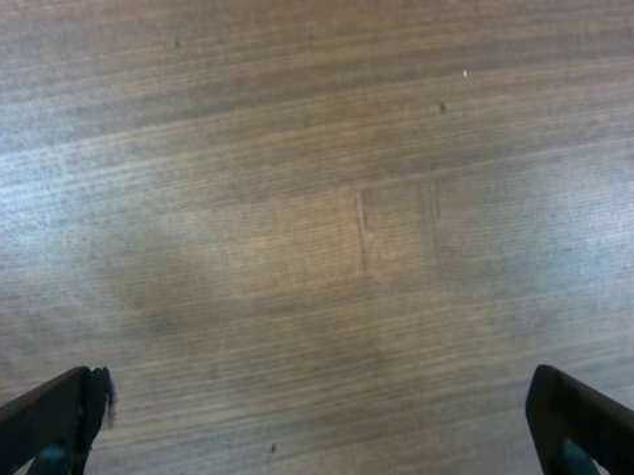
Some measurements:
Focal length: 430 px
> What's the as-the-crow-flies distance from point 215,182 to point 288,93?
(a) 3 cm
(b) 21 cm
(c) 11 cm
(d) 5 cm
d
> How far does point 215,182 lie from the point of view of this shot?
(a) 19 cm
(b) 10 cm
a
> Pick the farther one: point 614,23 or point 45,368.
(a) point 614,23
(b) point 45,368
a
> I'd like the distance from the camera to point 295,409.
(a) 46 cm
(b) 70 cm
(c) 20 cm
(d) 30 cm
c
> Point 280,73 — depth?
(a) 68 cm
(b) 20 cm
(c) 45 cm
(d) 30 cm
b
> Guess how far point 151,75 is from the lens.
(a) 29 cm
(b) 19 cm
b
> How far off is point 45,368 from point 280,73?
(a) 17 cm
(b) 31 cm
a
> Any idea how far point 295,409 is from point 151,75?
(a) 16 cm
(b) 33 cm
a
